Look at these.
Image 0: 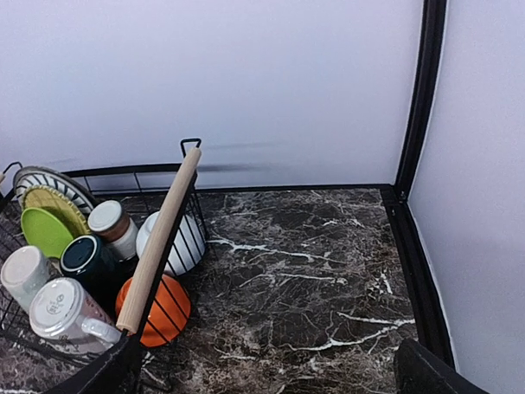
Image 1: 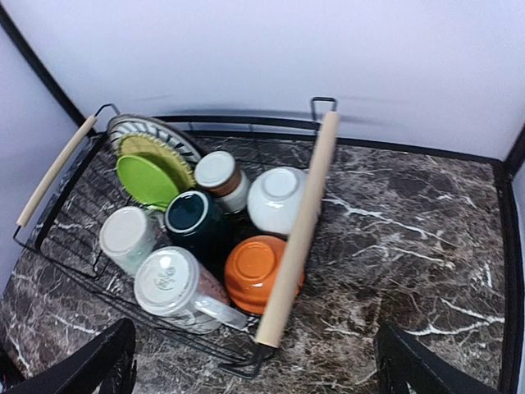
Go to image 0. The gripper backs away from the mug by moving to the right.
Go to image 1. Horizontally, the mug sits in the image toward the left.
